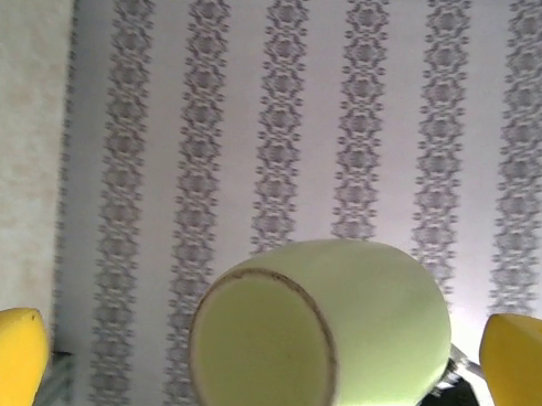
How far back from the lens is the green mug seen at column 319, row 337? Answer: 135 millimeters
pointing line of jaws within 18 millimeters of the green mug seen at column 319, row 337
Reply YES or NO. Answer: NO
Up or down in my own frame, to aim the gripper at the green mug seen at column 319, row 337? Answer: down
